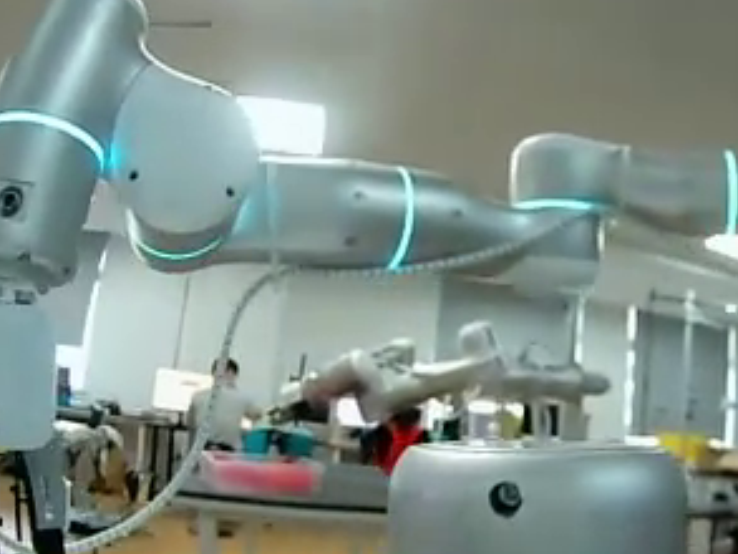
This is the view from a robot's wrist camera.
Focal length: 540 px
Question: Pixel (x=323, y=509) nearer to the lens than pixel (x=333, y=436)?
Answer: Yes.

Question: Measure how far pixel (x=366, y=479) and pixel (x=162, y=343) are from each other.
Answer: Approx. 320 cm.

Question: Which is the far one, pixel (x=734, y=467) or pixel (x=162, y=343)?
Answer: Pixel (x=162, y=343).

